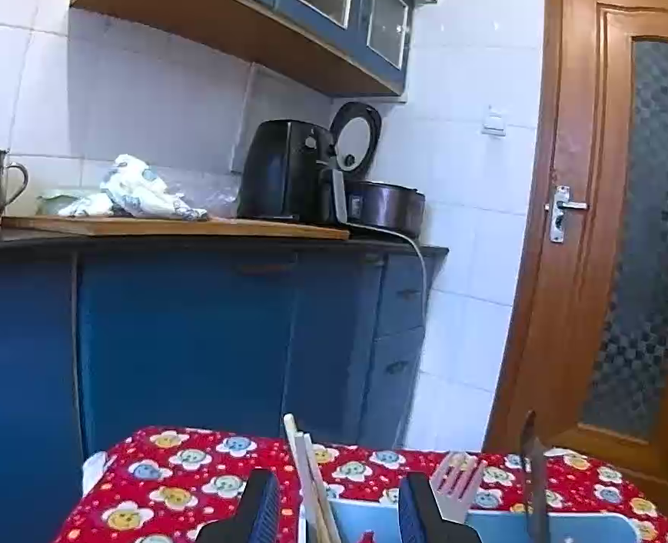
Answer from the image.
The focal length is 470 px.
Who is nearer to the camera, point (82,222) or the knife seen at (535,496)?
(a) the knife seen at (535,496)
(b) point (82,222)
a

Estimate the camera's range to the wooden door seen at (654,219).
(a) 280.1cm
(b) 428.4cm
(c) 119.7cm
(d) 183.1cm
c

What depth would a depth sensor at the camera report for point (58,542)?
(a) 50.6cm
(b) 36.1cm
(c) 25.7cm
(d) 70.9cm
c

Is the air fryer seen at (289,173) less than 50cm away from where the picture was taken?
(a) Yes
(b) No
b

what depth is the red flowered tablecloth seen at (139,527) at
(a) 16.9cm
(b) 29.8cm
b

